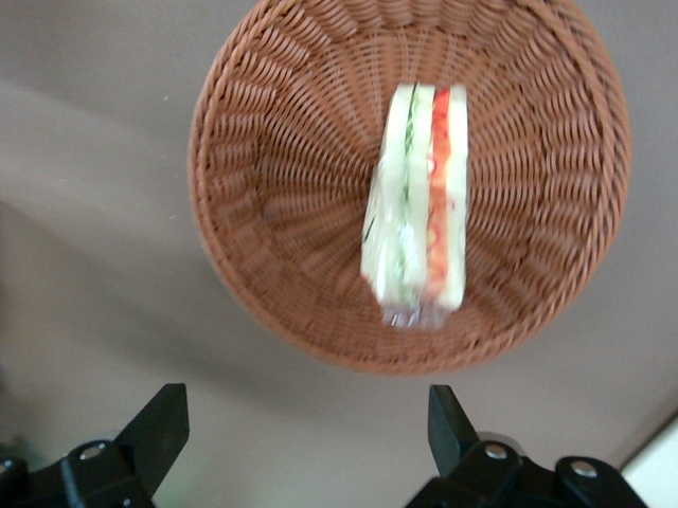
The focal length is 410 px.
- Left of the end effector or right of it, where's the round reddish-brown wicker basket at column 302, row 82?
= left
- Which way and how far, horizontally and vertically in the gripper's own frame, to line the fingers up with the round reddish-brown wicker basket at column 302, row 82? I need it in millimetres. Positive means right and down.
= (-16, -157)
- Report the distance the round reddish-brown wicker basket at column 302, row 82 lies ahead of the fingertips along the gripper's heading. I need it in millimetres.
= 165
